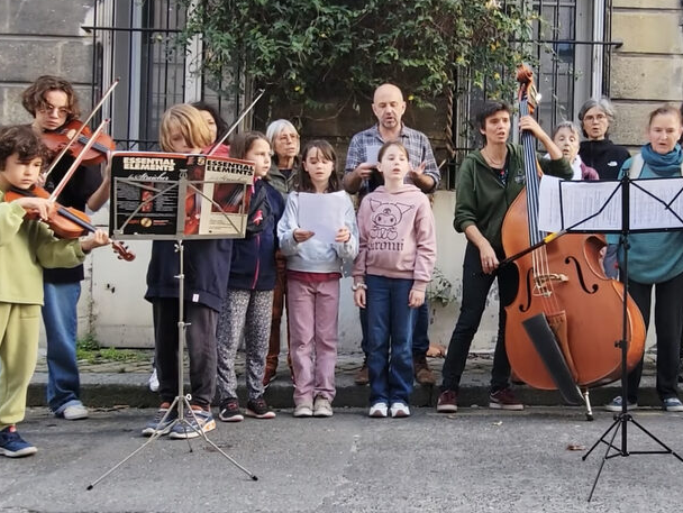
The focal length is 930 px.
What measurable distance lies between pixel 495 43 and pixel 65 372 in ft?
13.9

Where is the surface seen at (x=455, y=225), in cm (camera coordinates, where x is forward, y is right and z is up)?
(616, 76, 21)

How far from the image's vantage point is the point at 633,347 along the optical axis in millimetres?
5195

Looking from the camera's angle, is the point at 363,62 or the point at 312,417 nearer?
the point at 312,417

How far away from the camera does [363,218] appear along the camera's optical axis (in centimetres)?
600

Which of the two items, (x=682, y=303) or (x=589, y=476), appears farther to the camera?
(x=682, y=303)

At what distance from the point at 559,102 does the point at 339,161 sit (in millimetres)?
2207

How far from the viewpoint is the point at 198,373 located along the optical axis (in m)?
5.24

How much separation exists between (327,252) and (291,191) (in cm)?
55

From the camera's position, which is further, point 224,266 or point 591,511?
point 224,266

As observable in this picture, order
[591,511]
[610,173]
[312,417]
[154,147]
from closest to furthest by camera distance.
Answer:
[591,511] → [312,417] → [610,173] → [154,147]

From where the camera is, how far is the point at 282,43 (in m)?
7.02

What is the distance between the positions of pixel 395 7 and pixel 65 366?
368 centimetres

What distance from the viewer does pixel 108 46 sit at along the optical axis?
8265 mm

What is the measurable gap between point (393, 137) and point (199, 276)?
201 centimetres

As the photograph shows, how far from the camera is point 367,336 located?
19.8ft

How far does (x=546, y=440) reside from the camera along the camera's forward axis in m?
5.13

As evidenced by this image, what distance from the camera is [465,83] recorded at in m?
8.09

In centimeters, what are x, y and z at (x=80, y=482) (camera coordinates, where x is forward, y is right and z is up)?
(429, -121, -104)

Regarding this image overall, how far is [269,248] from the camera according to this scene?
582 centimetres

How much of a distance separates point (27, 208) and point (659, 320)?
13.0 ft

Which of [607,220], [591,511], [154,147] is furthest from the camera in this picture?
[154,147]

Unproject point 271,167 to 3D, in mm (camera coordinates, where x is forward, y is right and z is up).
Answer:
(6222, -472, 597)
